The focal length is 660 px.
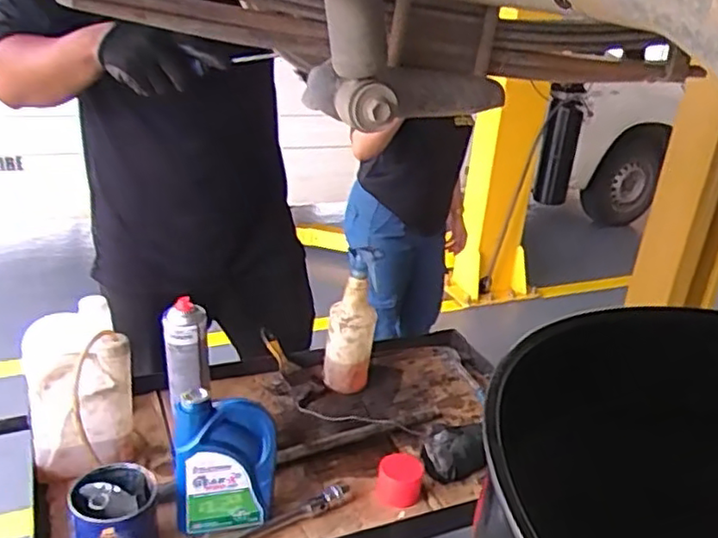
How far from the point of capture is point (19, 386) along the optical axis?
2.18 m

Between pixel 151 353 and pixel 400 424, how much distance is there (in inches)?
18.50

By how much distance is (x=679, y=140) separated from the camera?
2.26 m

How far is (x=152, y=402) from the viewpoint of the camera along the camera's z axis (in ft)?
3.65

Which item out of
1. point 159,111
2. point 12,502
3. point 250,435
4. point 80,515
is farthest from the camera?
point 12,502

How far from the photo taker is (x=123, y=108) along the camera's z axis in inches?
39.11

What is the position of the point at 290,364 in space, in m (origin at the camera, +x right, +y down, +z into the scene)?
(-0.120, 0.169, 1.175)

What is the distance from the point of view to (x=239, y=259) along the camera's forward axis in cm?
119.0

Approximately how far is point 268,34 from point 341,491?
0.66m

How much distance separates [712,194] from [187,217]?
6.037 feet

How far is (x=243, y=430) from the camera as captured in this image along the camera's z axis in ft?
2.76

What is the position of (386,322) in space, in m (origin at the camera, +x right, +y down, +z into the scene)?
(0.088, 0.170, 2.112)

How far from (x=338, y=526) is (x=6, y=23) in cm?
81.9

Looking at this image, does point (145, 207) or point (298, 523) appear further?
point (145, 207)

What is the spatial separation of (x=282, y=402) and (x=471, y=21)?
0.75m

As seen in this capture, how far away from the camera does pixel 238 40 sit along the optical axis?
21.46 inches

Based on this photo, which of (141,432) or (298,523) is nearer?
(298,523)

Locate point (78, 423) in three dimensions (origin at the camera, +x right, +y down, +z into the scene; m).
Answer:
(-0.372, 0.204, 0.887)

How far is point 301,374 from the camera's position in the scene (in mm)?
1158

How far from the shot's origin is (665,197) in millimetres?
2368

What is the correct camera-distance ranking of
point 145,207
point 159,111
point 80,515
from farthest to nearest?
point 145,207, point 159,111, point 80,515

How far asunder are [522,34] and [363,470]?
668 mm

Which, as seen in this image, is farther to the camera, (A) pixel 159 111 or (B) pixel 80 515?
(A) pixel 159 111
